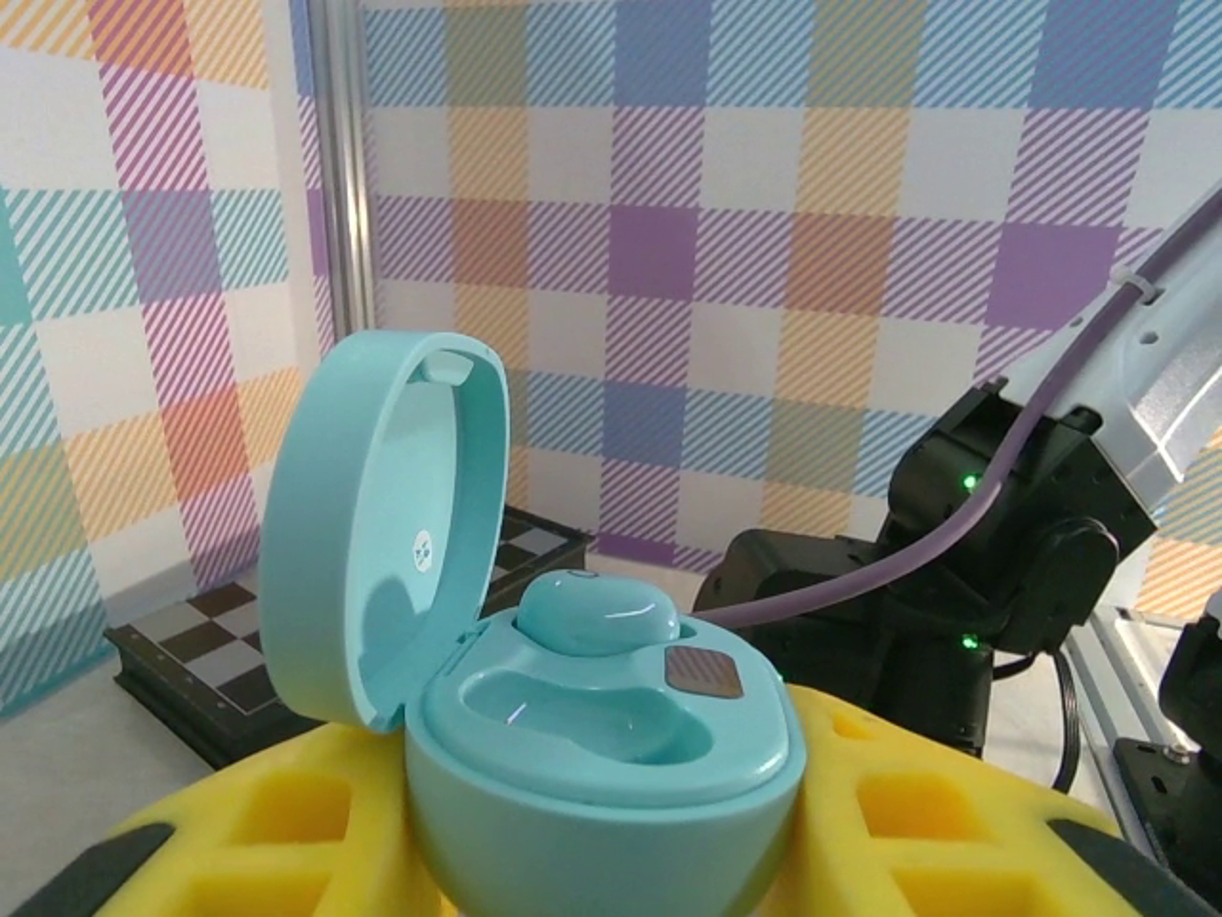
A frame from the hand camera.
which way does the light blue earbud need to move to get to the lid? left or right?
=> left
what's the camera-frame offset from the light blue earbud at (579, 612) to the charging case at (608, 782) (left/right, up/down, forward/back)?
=> right by 3 mm, then down by 7 mm, then back by 29 mm
In the image, to move the light blue earbud to the lid, is the direction down or up?
=> up
